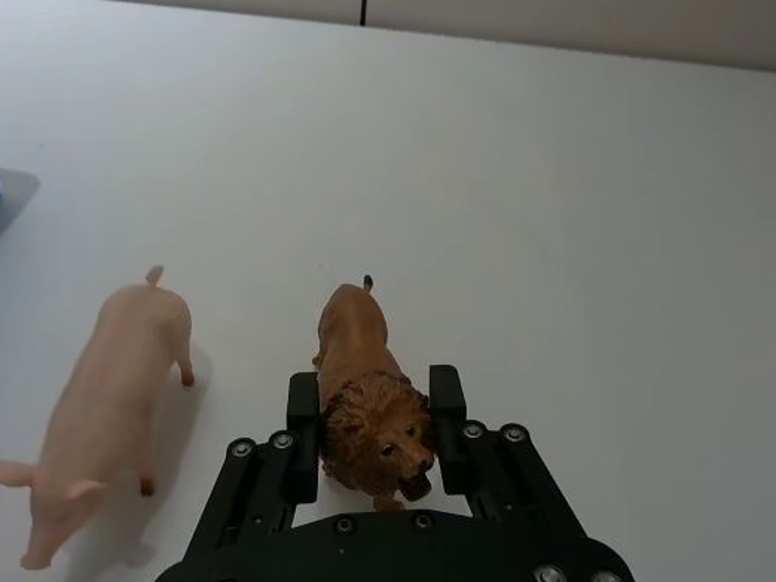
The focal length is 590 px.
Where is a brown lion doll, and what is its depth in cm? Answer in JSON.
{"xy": [375, 447], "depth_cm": 15.2}
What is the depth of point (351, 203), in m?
0.326
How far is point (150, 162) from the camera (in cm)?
33.8
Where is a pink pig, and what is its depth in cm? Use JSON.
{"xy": [100, 432], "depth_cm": 16.5}
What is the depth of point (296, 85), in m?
0.415
